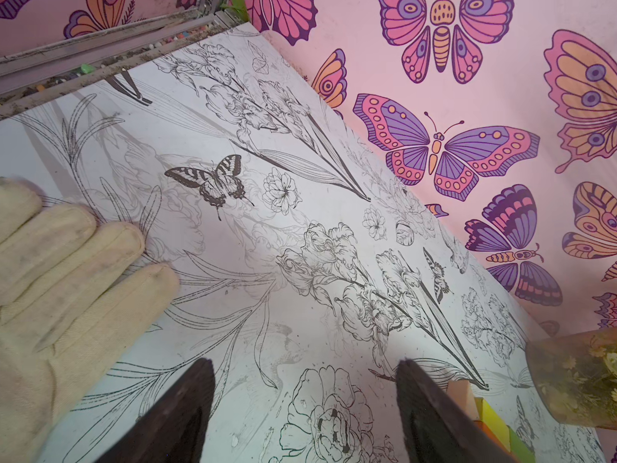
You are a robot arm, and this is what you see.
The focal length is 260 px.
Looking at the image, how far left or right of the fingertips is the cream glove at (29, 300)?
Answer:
left 0.167 m
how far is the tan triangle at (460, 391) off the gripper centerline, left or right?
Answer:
right 0.202 m
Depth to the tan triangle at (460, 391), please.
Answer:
0.342 m
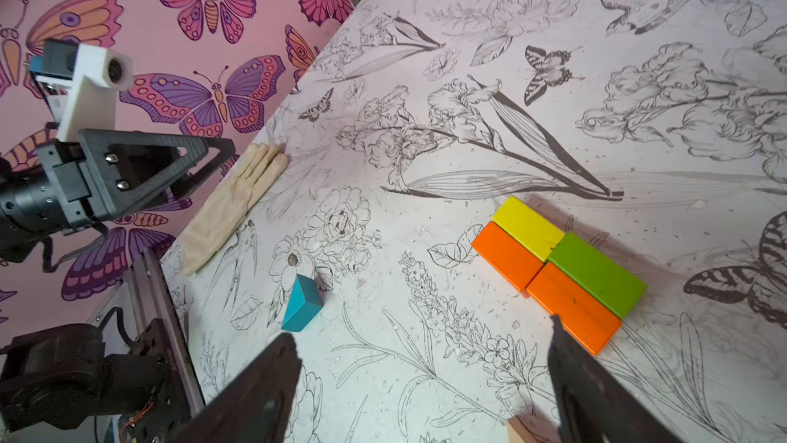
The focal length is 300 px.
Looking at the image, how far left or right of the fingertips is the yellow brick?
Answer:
right 0.092 m
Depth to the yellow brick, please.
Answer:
0.267 m
